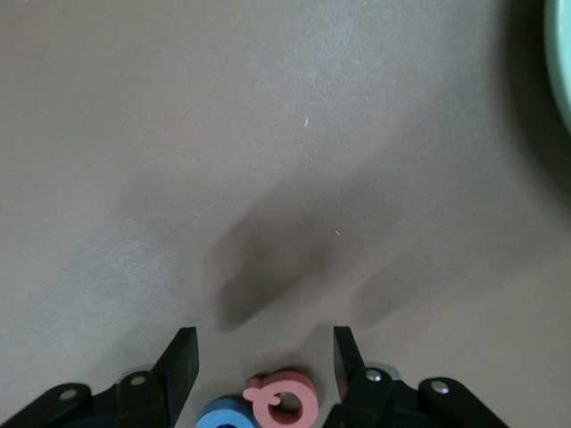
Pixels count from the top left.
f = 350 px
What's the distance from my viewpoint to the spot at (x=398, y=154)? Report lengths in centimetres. 15.7
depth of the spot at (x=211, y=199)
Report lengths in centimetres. 16.2
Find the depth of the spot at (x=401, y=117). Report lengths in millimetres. 154
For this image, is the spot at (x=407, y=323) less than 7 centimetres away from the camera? No.
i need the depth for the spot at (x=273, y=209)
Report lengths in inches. 6.4
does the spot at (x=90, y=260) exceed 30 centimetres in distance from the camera No.
